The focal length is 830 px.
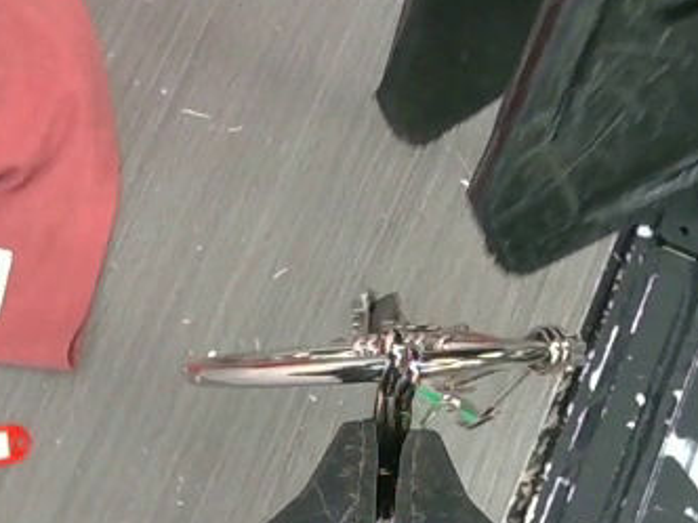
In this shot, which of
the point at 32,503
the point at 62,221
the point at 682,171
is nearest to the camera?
the point at 682,171

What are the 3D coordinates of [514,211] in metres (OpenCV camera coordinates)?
(0.020, -0.006, 0.101)

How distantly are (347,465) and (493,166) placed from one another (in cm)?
4.6

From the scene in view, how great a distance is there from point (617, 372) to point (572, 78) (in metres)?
0.404

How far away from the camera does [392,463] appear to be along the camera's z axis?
0.407 ft

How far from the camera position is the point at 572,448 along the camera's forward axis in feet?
1.502

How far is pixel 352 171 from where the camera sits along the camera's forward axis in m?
0.506

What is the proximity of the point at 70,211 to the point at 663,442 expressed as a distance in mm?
367

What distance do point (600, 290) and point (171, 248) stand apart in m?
0.255

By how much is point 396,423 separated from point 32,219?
1.326ft

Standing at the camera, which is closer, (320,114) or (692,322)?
(692,322)

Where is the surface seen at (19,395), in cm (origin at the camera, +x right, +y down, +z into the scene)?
(-18.7, 7.7, 47.4)

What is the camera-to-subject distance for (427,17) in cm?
14.9

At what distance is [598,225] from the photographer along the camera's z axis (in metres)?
0.103

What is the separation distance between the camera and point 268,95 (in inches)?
20.50

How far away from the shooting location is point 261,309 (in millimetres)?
484

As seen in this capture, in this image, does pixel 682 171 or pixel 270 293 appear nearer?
pixel 682 171

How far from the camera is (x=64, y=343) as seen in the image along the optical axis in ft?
1.548

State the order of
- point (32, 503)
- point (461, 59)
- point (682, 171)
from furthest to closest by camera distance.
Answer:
point (32, 503) → point (461, 59) → point (682, 171)

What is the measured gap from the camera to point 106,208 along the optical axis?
497mm

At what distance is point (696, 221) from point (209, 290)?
291mm

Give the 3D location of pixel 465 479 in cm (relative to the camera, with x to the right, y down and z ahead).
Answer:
(6.6, 12.4, 45.5)
